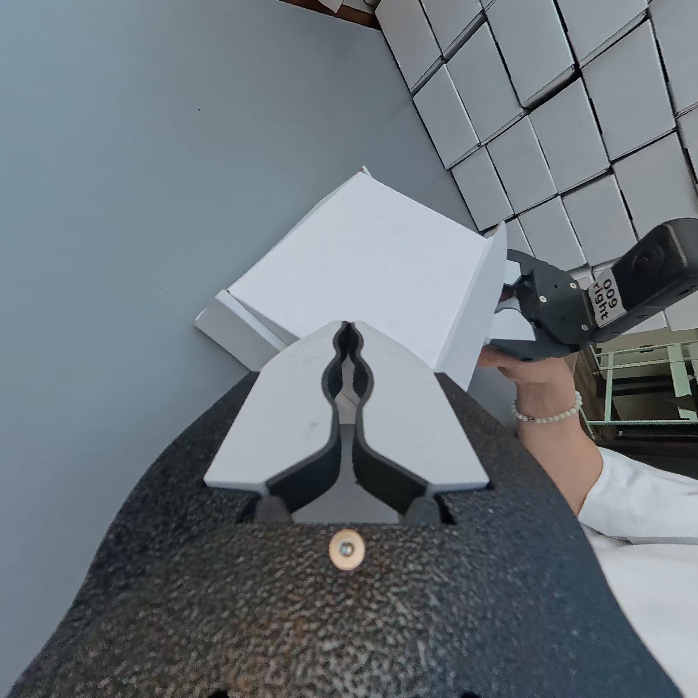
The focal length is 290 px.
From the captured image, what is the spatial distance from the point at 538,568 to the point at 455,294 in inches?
5.81

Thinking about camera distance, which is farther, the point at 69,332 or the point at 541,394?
the point at 541,394

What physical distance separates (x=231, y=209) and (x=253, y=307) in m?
0.111

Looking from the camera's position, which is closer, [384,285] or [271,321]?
[271,321]

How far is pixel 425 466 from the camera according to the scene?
66mm

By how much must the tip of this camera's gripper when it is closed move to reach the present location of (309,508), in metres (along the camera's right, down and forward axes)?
(-0.026, 0.117, 0.052)

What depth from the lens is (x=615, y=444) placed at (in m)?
2.614

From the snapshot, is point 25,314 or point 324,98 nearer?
point 25,314

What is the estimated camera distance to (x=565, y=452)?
0.361 metres

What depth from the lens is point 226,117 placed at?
8.55 inches

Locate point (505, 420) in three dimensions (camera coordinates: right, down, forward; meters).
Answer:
(0.210, 0.096, 0.394)

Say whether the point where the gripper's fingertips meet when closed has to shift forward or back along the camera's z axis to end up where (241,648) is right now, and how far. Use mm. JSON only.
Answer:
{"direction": "back", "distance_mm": 104}

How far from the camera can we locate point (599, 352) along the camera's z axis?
12.609 feet

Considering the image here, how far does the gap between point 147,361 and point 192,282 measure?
54 millimetres

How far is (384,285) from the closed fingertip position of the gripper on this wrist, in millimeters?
38

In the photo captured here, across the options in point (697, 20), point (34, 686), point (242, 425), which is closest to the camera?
point (34, 686)

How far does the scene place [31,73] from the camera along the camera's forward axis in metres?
0.149

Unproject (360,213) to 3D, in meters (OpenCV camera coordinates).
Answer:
(0.007, -0.087, 0.188)

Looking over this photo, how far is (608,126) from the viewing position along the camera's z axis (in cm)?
33.1

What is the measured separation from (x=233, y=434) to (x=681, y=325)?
562mm

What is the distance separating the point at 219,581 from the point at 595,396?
4.581m

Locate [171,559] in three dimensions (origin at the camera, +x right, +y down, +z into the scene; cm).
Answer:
(-2.9, 3.5, 4.8)

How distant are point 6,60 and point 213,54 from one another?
13.0 centimetres

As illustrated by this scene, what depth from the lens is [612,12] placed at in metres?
0.281

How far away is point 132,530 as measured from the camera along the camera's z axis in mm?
55

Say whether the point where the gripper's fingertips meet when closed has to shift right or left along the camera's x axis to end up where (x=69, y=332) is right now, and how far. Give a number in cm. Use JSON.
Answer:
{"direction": "left", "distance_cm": 13.2}

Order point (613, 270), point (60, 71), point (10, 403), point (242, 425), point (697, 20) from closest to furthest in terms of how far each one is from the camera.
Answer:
point (242, 425) → point (10, 403) → point (60, 71) → point (613, 270) → point (697, 20)
